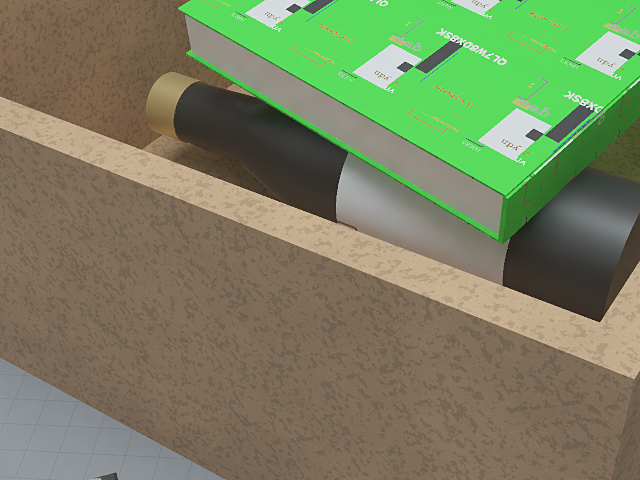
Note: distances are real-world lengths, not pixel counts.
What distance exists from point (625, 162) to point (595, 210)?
0.14m

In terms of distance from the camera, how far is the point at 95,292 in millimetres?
337

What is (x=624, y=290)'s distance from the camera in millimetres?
248

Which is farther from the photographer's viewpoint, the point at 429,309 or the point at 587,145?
the point at 587,145

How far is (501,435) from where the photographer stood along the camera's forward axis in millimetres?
261

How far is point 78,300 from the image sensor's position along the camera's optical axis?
34.7 centimetres

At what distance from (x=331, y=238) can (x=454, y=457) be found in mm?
68

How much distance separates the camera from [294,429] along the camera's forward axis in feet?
1.03

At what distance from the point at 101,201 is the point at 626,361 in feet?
0.52

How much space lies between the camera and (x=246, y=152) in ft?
1.48

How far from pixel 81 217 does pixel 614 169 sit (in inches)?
10.88

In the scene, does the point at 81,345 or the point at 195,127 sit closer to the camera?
the point at 81,345

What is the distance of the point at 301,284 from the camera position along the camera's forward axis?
10.77 inches

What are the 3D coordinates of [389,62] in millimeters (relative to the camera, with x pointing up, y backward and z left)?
(69, -397, -27)

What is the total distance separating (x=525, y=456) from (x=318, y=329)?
64mm

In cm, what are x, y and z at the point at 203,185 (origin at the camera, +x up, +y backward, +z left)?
(1.5, -28.8, 3.3)

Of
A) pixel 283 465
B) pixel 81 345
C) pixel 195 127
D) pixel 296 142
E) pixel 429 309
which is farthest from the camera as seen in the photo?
pixel 195 127

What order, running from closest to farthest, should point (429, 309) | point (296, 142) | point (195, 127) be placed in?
point (429, 309)
point (296, 142)
point (195, 127)

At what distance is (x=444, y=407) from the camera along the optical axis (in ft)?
0.88

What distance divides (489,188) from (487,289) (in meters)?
0.11

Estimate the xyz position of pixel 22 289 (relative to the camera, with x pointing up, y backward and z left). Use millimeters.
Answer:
(-18, -365, 106)

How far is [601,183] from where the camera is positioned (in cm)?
38.0
